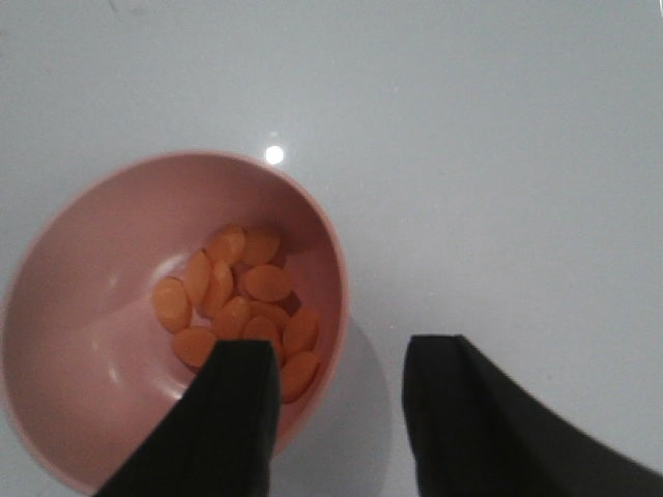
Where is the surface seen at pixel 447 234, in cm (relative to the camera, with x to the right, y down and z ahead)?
(6.1, -0.1, 26.1)

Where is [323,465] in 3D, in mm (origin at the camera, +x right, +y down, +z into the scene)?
(-2, 100, 223)

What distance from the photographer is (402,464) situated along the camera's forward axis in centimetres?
22.1

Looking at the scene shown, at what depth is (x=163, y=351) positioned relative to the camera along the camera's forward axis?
9.33 inches

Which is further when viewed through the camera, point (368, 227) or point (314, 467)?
point (368, 227)

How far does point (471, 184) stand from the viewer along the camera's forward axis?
0.271 m

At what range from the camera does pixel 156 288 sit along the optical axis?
24.6cm

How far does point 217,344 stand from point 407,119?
212 millimetres

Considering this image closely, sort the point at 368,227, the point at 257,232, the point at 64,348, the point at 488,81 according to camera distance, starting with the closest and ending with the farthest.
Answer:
the point at 64,348, the point at 257,232, the point at 368,227, the point at 488,81

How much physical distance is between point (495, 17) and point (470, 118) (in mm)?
76

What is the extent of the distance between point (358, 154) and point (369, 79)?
2.05 inches

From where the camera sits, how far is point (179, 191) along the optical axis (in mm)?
231

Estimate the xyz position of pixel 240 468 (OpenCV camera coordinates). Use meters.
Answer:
(-0.012, 0.032, 0.071)

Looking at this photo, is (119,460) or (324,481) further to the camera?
(324,481)

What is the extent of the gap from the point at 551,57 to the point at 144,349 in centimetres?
27.2

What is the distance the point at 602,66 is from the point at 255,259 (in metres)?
0.225

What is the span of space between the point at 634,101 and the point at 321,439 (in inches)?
9.58

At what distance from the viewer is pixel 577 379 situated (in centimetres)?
23.1

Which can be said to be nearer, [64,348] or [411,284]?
[64,348]

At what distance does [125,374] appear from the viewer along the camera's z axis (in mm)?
227

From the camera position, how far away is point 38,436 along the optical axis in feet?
0.596

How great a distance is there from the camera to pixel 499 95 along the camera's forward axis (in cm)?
29.1

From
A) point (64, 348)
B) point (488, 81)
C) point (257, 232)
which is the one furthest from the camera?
point (488, 81)
